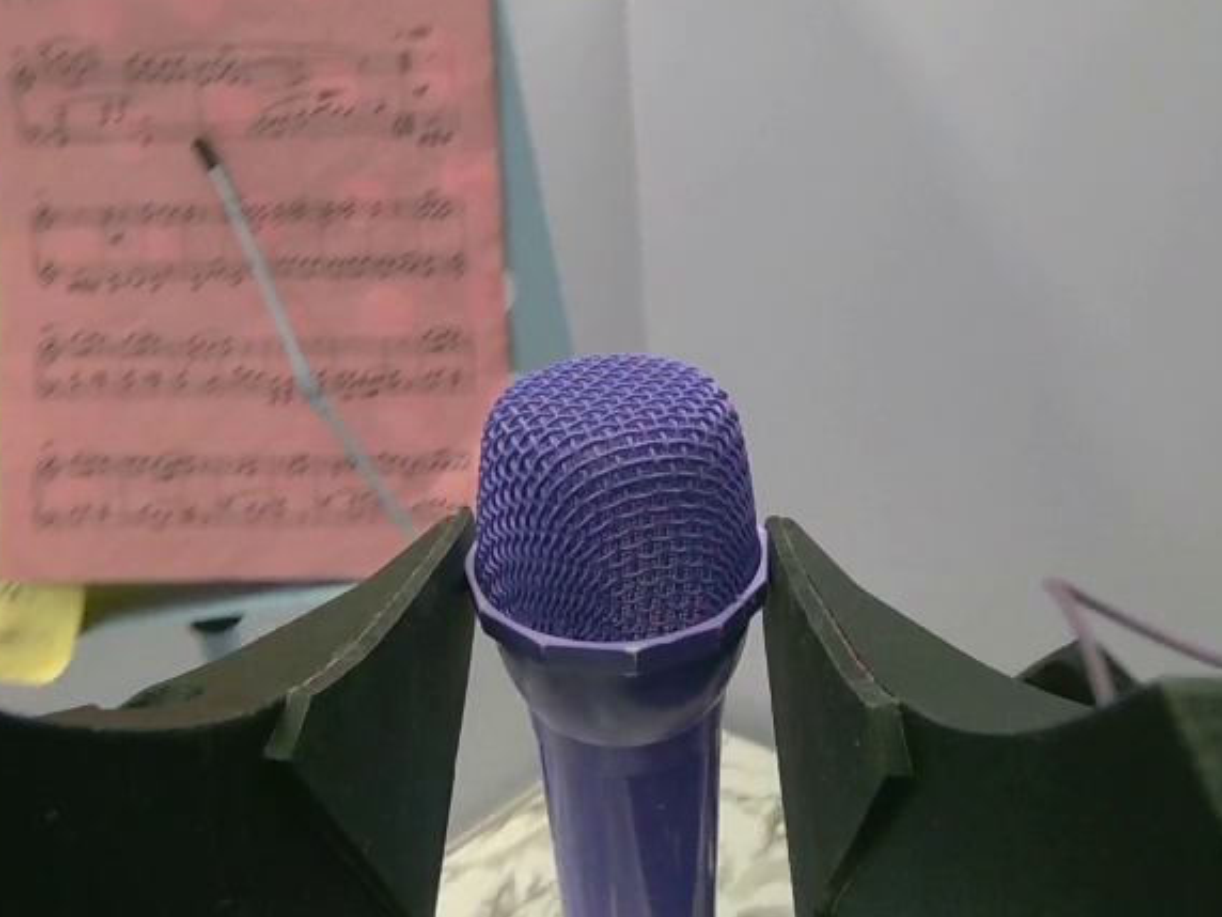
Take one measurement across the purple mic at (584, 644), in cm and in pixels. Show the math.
Real size ≈ 3.7 cm
Endpoints: (498, 644), (740, 644)
Size in the image = 740 − 498 = 242 px
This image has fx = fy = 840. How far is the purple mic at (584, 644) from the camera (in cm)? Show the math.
Depth = focal length × real size / size in the image = 840 × 3.7 / 242 = 12.8 cm
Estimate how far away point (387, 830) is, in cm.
9.6
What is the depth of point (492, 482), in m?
0.128
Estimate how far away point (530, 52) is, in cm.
81.2
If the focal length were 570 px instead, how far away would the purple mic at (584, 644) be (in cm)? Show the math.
Depth = focal length × real size / size in the image = 570 × 3.7 / 242 = 8.7 cm
